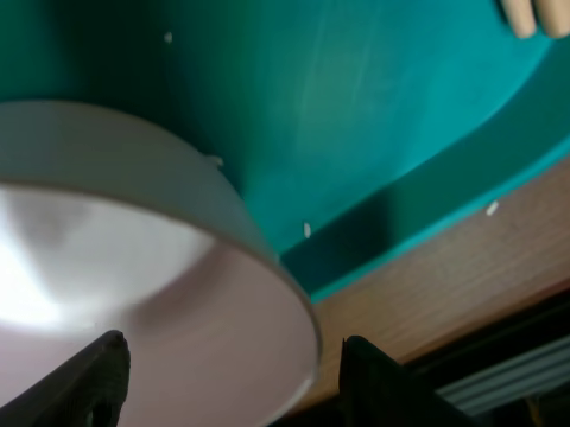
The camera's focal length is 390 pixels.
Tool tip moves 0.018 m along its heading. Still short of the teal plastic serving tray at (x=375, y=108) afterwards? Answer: yes
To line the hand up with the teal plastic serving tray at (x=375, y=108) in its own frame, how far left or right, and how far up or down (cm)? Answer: 3.8 cm right and 5.3 cm up
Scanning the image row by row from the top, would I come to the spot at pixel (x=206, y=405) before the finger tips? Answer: no
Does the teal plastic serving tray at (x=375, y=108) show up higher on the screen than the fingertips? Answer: yes
